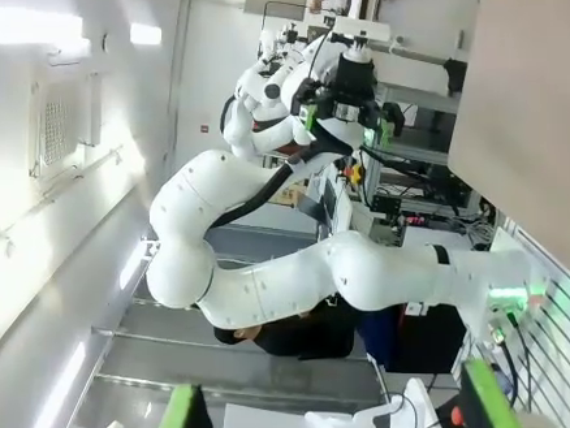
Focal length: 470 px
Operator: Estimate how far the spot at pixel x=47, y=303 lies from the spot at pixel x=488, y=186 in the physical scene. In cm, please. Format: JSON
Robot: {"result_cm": 304.5}
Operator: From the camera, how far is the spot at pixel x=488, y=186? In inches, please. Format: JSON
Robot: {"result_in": 31.0}
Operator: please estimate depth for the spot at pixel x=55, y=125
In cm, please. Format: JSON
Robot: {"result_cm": 277.9}
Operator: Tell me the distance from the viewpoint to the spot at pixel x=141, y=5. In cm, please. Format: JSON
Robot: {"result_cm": 389.3}
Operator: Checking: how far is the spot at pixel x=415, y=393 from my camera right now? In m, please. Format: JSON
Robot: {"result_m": 1.042}
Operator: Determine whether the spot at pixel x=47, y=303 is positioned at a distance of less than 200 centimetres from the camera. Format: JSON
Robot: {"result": false}
